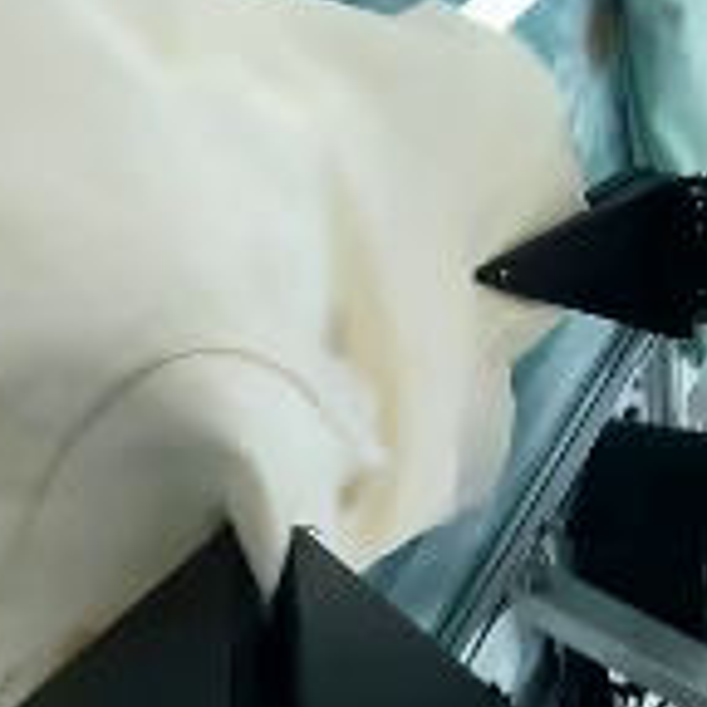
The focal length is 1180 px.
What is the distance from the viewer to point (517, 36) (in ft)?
1.763

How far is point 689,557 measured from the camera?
623 millimetres

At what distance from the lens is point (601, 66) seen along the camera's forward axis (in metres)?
0.639

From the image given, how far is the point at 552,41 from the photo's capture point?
57.5 centimetres

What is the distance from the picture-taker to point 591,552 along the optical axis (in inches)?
25.87

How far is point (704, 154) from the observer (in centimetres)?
71.0

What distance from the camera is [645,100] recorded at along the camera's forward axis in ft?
2.226

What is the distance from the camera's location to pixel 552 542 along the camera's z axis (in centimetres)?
64.3

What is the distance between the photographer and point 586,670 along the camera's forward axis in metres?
0.676
